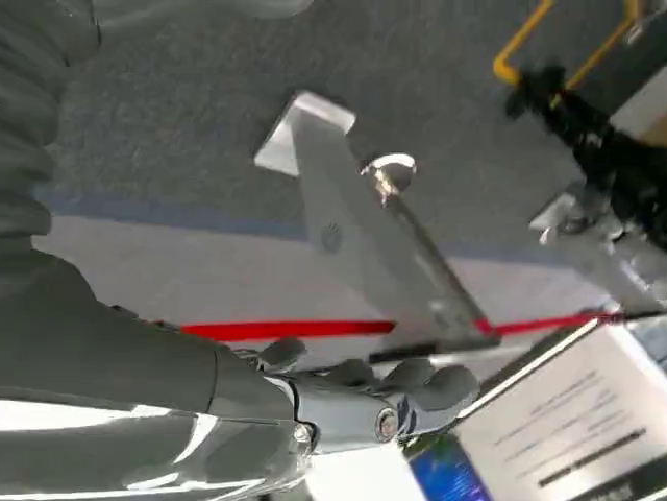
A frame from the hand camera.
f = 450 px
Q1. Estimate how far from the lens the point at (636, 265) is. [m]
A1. 1.44 m

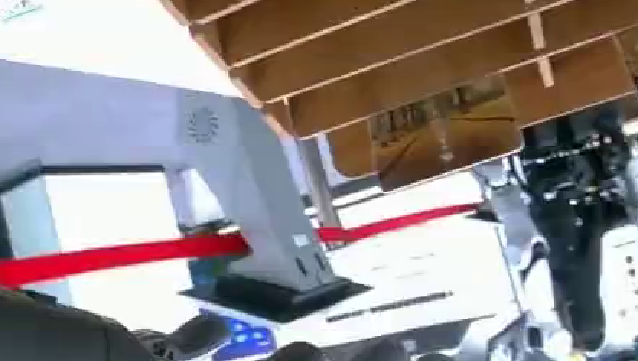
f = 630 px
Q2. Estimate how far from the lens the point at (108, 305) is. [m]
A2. 3.54 m

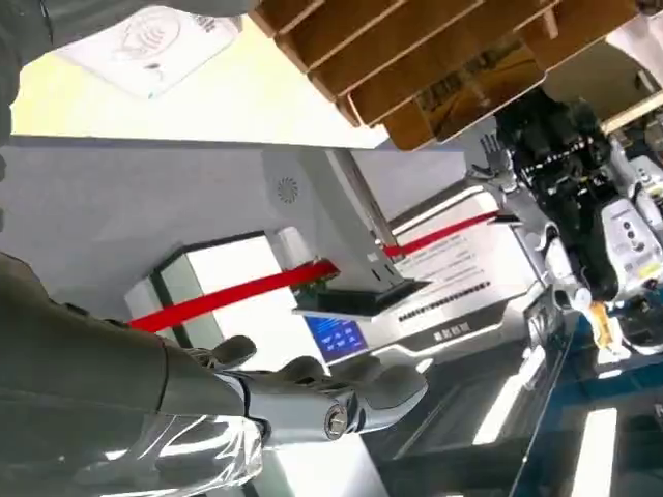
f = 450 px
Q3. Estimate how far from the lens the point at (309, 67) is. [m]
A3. 0.20 m

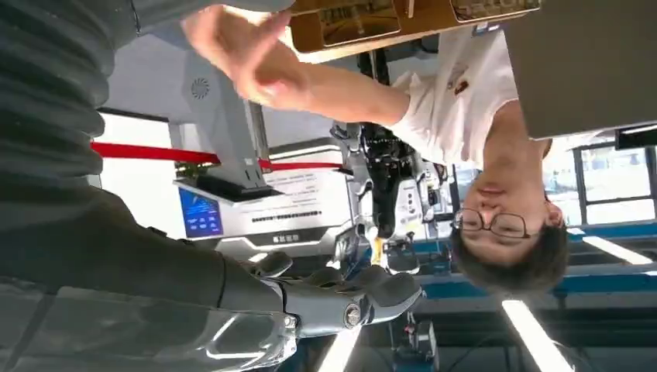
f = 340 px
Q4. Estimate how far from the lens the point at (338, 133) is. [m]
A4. 2.15 m

